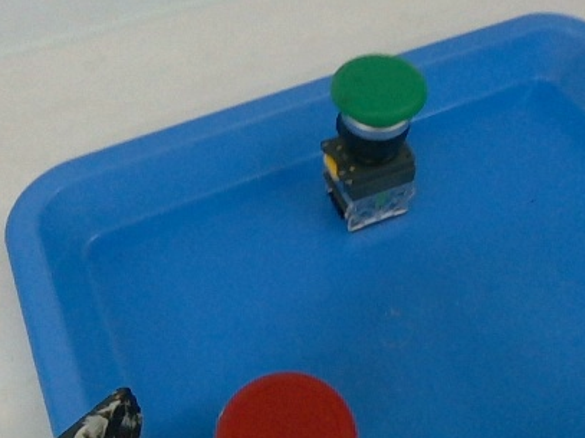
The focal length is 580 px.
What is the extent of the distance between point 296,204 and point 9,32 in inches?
9.13

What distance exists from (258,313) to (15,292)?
109 mm

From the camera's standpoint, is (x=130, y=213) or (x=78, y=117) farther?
(x=78, y=117)

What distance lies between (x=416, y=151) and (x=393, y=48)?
3.53 inches

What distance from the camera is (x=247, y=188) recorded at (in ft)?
0.972

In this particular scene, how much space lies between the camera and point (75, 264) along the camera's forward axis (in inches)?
10.63

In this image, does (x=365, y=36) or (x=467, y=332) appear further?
(x=365, y=36)

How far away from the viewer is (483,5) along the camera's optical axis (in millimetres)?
393

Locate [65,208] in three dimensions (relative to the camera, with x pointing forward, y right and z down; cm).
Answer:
(27.2, -10.3, -0.4)

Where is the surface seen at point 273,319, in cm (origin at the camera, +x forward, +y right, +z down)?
(25.4, -0.8, 4.5)

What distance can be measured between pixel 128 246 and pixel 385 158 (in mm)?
127

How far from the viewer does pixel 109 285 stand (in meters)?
0.266

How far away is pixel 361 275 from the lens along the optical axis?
0.266 m

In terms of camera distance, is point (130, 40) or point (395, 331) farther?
point (130, 40)

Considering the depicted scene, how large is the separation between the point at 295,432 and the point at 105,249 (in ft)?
0.528

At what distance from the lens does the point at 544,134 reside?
0.319 meters

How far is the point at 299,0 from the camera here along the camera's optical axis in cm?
40.1

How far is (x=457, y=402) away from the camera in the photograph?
8.97 inches

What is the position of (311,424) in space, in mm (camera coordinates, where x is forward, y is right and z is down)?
(152, 5, 56)

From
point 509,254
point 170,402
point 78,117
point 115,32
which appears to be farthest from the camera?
point 115,32

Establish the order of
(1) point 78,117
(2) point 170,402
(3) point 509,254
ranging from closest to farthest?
(2) point 170,402
(3) point 509,254
(1) point 78,117

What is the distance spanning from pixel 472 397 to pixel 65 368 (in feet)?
0.523

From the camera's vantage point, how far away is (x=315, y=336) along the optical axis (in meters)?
0.249
